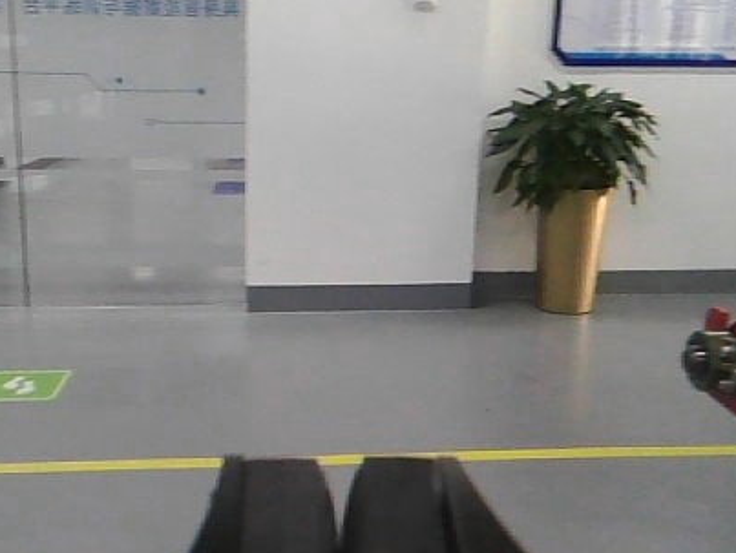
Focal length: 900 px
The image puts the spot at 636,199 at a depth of 13 ft.
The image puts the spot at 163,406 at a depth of 9 ft.
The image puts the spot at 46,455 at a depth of 8 ft.
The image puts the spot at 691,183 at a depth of 13 ft.
